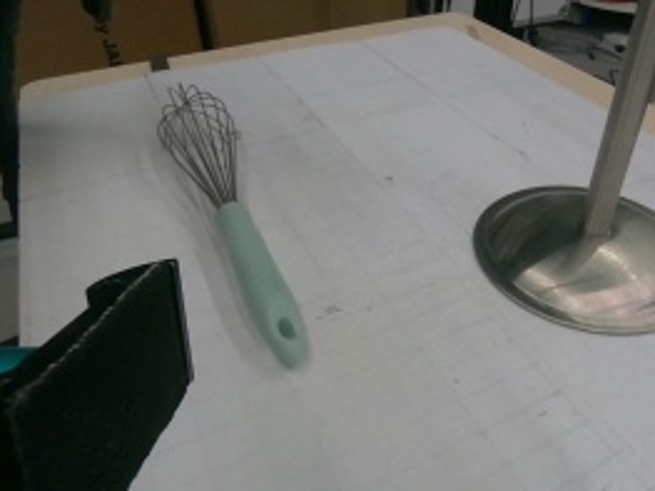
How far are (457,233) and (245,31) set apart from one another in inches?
60.23

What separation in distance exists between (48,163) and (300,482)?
359mm

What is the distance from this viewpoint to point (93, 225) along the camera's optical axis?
395 mm

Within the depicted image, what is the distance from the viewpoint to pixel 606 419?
0.800ft

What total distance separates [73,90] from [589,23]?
284.2 centimetres

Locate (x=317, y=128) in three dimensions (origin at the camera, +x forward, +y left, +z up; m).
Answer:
(0.493, 0.007, 0.105)

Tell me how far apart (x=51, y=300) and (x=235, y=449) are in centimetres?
16.1

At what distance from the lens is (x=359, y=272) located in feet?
1.109

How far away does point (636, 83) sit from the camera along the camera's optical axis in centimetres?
26.2

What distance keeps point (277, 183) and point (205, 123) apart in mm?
127

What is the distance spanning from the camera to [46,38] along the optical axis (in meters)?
1.547

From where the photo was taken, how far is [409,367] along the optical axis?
278 millimetres

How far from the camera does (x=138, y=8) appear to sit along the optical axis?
5.203 ft

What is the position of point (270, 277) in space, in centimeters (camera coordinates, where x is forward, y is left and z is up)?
(30.6, 3.1, -1.8)

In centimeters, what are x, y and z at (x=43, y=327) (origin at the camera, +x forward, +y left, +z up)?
(31.9, 15.7, -4.6)

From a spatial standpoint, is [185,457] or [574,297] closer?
[185,457]

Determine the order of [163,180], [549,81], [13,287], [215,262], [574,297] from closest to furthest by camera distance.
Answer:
1. [574,297]
2. [215,262]
3. [163,180]
4. [549,81]
5. [13,287]

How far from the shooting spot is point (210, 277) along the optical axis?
1.126ft

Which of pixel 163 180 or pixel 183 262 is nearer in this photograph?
pixel 183 262

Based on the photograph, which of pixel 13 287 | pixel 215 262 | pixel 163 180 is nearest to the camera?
pixel 215 262

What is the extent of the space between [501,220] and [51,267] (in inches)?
11.61

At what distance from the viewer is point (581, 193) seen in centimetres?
38.3

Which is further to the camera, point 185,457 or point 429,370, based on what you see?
point 429,370
